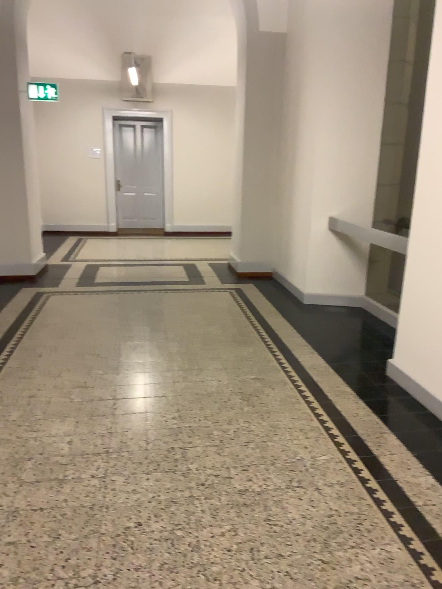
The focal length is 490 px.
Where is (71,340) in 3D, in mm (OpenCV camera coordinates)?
(-1240, 438, 4102)

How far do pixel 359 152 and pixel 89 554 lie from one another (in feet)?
14.3

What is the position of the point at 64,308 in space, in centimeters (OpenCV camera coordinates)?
(-156, 20, 493)

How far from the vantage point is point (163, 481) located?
2346 millimetres

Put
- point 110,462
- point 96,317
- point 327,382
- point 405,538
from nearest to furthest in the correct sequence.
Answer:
1. point 405,538
2. point 110,462
3. point 327,382
4. point 96,317

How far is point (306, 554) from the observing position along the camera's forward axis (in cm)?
194

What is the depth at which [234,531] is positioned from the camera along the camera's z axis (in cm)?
204

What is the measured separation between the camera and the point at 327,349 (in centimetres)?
407

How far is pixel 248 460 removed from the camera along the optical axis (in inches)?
99.6

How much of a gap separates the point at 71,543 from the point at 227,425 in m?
1.13

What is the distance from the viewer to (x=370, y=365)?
12.3 feet

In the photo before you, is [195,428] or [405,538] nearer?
[405,538]

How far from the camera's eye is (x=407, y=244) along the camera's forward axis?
129 inches

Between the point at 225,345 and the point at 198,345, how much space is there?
0.23 meters

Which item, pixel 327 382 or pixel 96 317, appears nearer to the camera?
pixel 327 382

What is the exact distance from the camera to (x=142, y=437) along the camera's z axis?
2707 mm

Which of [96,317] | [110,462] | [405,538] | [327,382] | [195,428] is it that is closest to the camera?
[405,538]

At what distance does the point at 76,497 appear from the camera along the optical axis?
7.24ft

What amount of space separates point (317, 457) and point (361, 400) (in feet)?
2.48

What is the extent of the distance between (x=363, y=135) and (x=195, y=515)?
4054 millimetres

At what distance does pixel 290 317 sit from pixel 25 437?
2909 millimetres

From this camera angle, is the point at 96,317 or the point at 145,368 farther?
the point at 96,317

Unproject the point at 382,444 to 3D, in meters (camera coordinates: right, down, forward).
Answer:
(0.89, 0.86, 2.70)
